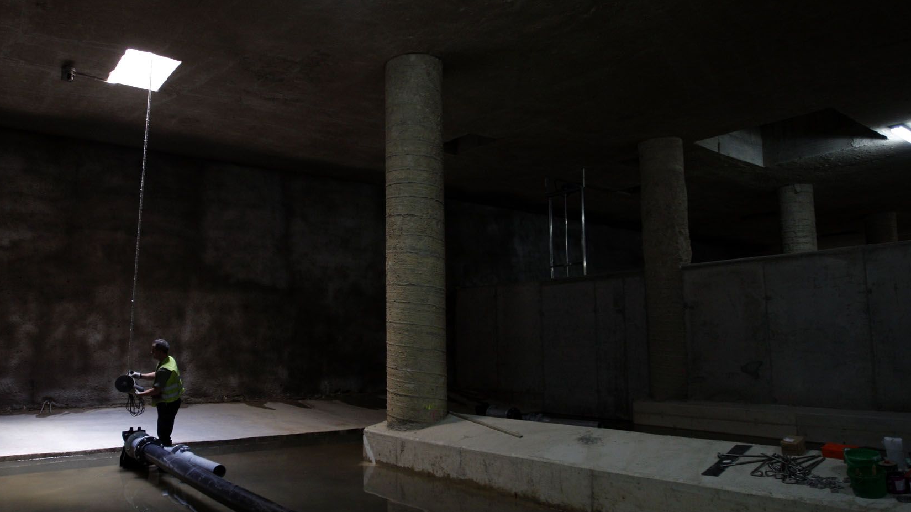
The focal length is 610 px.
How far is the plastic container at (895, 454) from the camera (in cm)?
444.9
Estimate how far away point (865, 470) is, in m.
4.164
